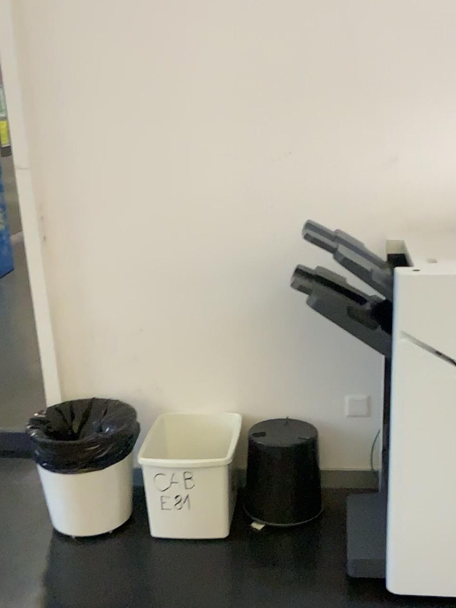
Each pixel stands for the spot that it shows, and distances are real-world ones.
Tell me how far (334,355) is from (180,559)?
90 centimetres

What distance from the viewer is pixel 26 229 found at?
274cm

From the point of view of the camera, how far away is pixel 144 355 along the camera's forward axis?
113 inches

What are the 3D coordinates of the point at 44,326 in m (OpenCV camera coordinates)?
(-0.68, 0.08, 2.86)

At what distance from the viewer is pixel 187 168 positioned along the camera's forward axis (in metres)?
2.65

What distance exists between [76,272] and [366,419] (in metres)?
1.20

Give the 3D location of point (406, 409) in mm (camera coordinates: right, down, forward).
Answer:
(481, 282, 2025)

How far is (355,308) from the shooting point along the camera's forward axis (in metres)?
2.12

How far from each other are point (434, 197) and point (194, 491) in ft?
4.19

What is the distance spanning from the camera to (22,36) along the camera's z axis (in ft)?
8.46

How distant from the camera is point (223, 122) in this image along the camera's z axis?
259 cm

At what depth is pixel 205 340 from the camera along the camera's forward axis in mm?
2810

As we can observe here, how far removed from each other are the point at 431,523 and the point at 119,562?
1029mm

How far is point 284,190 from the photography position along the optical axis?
8.61 feet

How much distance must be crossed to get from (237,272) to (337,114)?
634 millimetres

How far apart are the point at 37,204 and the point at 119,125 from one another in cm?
40

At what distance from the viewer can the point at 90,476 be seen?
8.39 feet

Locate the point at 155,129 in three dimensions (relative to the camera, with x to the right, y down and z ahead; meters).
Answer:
(-0.24, -0.58, 2.62)
